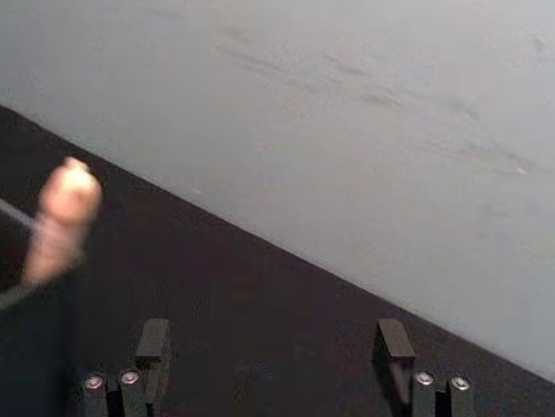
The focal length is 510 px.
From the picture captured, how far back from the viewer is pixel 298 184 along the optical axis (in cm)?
47.3

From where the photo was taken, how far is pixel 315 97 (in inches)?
17.25

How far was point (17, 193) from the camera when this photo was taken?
17.40 inches

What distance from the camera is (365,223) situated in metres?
0.459

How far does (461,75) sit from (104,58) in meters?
0.347

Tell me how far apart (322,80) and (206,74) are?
0.115 metres

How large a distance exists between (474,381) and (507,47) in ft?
0.826

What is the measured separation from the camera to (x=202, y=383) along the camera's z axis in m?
0.332

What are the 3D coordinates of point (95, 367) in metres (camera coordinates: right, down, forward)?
(-0.114, 0.099, 0.318)

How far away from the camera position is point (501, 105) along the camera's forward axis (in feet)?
1.255

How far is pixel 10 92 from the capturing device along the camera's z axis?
58.0 cm

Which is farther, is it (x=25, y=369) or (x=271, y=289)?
(x=271, y=289)

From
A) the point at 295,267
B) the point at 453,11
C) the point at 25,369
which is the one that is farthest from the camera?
the point at 295,267

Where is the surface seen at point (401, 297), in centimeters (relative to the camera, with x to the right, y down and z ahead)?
(11.1, 7.9, 47.0)

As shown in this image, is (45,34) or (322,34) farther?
(45,34)

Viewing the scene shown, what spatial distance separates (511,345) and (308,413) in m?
0.207

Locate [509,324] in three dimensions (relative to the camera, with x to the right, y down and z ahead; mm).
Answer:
(192, 96, 439)

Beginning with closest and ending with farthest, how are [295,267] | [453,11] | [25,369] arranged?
[25,369]
[453,11]
[295,267]

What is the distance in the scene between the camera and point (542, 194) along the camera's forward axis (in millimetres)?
393

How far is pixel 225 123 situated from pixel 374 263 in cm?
18.9

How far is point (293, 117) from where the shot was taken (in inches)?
17.79

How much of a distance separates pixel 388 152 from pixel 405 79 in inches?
2.40
